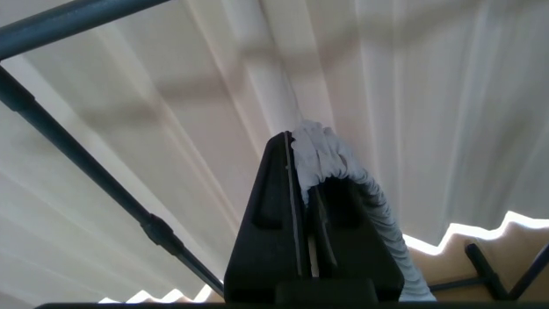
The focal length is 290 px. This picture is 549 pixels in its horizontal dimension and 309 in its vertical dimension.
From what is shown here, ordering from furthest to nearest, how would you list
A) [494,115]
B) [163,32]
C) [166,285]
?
[166,285], [494,115], [163,32]

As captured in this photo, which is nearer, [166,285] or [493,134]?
[493,134]

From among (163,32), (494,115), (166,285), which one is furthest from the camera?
(166,285)

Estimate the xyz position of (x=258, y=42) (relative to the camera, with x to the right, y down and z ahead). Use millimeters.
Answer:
(-24, -174, 442)

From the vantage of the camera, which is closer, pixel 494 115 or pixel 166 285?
pixel 494 115

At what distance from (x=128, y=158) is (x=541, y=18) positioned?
77.8cm

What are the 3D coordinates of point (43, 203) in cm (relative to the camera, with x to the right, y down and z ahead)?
(-55.5, 11.7, 67.9)

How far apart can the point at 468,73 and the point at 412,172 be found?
26.6 centimetres

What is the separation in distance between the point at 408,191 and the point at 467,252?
47.5cm

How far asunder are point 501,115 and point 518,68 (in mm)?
111

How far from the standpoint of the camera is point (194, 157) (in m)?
0.592

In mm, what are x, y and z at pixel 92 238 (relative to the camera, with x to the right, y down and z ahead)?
(-517, 239, 805)

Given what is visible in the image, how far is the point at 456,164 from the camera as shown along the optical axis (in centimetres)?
69.4

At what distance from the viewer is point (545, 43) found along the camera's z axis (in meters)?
0.491

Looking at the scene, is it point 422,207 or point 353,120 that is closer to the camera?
point 353,120

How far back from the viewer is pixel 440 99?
551 mm

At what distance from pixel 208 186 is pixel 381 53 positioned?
0.448m

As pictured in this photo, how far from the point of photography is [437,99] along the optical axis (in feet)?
1.806

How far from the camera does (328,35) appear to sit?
1.465ft

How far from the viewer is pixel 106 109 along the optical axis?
498 millimetres

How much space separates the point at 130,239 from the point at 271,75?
66.4cm

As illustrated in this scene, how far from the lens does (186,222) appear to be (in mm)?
759

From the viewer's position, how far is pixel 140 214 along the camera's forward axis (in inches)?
15.64
